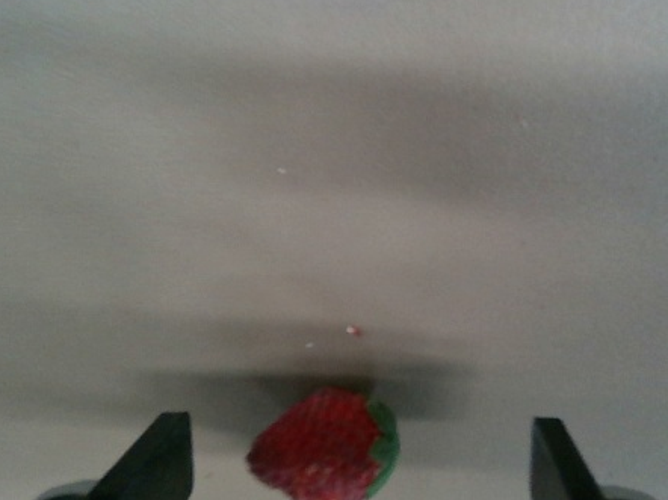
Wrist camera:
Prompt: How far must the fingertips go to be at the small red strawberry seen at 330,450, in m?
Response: Around 0.019 m, I'd say.

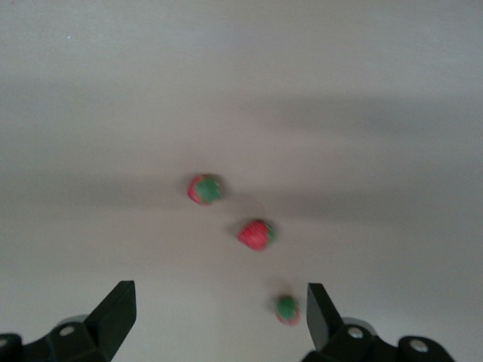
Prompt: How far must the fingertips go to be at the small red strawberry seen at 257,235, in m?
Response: Around 0.143 m, I'd say.

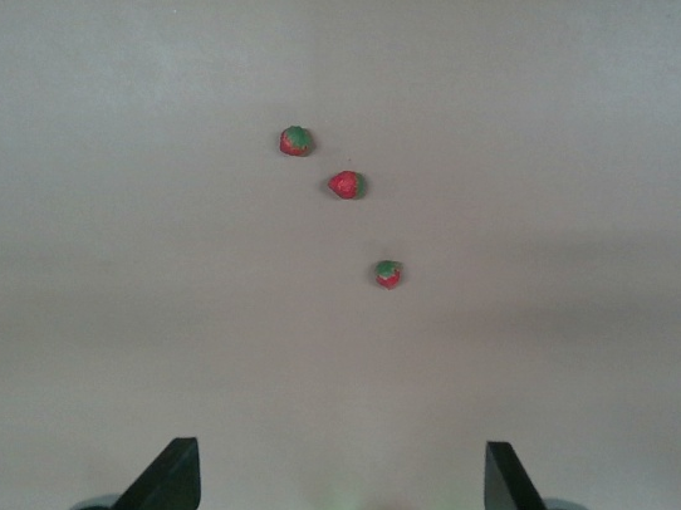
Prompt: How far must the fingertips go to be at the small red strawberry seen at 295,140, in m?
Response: Around 0.439 m, I'd say.

